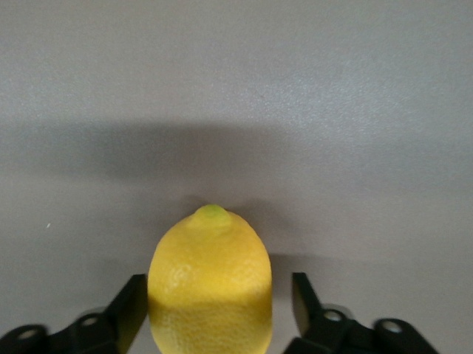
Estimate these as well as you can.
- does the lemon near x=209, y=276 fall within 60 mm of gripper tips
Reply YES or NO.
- YES.
